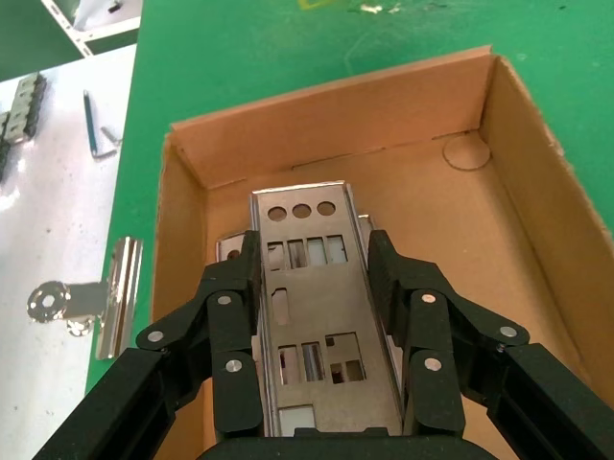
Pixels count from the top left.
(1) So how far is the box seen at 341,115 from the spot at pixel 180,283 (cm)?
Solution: ~12.4 centimeters
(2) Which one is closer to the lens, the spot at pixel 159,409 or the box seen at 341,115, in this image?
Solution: the spot at pixel 159,409
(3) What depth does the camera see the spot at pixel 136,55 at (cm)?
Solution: ~35.6 centimeters
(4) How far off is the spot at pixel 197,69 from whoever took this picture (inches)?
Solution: ~13.0 inches
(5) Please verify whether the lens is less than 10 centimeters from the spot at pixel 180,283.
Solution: no
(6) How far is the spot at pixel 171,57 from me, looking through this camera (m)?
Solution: ~0.345 meters
